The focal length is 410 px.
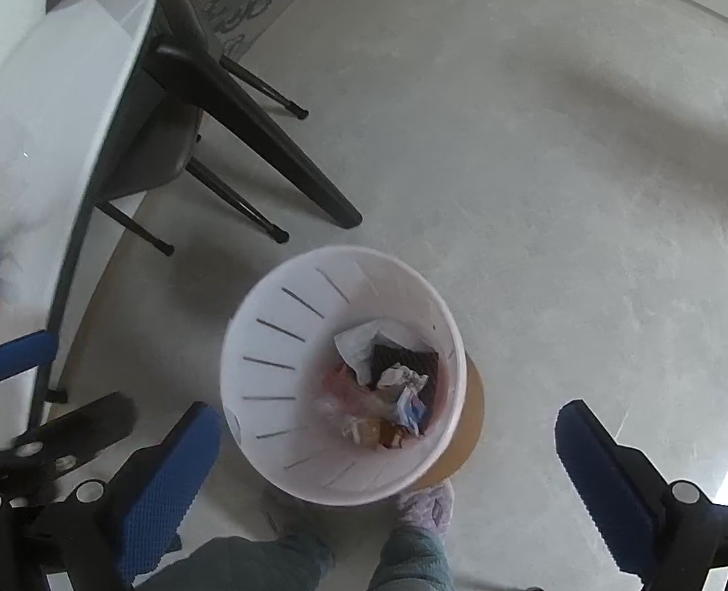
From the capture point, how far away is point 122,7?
34.6cm

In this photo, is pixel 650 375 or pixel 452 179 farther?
pixel 452 179

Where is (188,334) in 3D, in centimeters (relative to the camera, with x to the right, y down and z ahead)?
(-49.9, 11.2, 110.0)

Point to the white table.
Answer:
(54, 132)

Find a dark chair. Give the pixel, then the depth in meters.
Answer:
[228, 119], 0.586 meters

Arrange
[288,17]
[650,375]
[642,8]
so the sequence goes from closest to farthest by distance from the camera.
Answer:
[650,375]
[642,8]
[288,17]

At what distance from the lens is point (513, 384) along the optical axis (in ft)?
2.65

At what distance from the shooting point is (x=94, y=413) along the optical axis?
0.12 meters

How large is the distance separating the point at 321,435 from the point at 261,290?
0.672 feet

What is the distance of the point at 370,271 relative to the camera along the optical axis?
44.1 cm

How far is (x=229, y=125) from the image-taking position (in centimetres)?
59.9

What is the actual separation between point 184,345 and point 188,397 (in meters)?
0.15

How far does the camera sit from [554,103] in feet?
3.08

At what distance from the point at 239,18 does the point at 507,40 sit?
3.909 ft

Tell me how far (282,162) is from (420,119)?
503 mm

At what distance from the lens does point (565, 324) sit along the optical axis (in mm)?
805

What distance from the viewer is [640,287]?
767 mm

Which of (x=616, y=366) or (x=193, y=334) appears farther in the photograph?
(x=193, y=334)

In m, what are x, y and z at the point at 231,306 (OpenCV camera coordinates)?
(-0.357, 0.031, 1.075)
